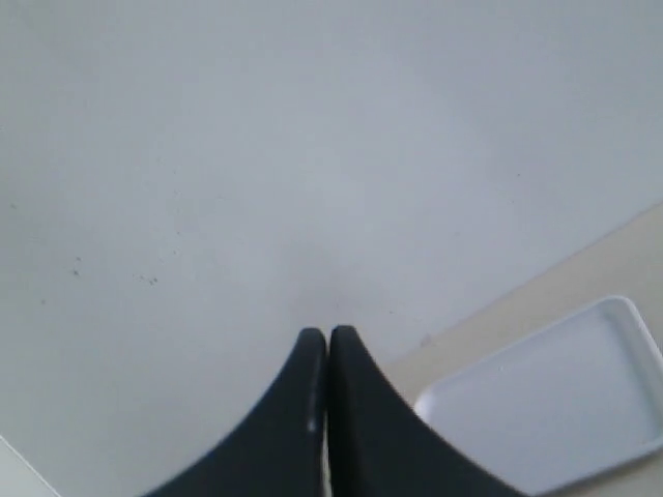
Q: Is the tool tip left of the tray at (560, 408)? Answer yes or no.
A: yes
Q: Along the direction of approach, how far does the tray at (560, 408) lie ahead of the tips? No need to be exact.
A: 0.27 metres more.
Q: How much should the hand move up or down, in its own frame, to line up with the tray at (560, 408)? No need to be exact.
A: Go 0.24 metres down.
